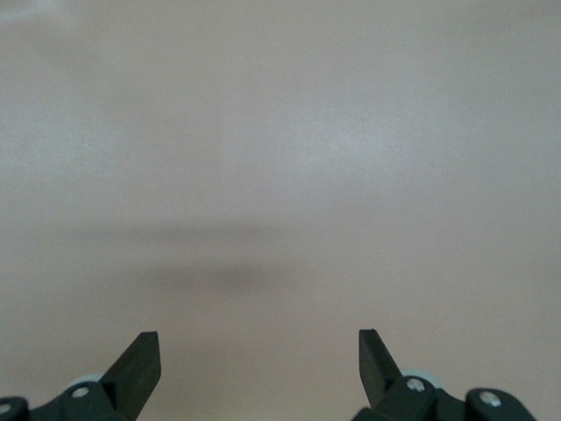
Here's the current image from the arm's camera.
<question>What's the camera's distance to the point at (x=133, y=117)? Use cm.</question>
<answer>61.4 centimeters, roughly.</answer>
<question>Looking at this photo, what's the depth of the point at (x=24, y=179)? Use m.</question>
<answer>0.633 meters, roughly.</answer>
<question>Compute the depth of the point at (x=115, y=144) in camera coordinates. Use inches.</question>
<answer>I'd estimate 24.4 inches.</answer>
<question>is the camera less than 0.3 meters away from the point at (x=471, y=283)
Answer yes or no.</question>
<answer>No</answer>
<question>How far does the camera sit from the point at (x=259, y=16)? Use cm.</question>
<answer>58.7 centimeters.</answer>
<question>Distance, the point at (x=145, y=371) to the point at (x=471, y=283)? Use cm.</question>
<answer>Looks like 64.2 centimeters.</answer>
